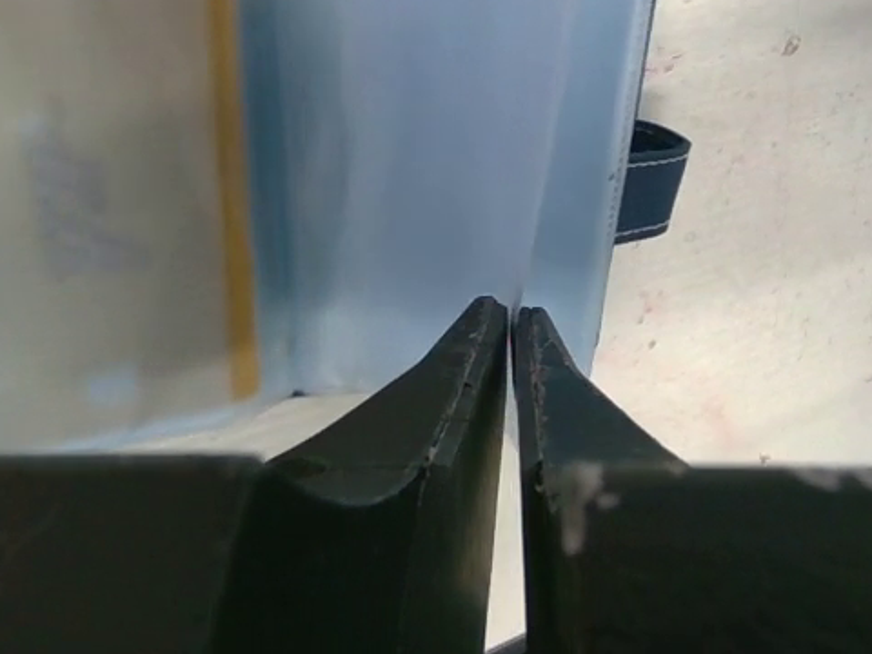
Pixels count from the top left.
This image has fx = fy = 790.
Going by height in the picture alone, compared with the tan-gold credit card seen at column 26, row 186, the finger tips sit lower.
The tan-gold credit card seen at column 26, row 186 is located 8.5 centimetres from the end effector's fingertips.
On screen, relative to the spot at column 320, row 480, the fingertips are higher.
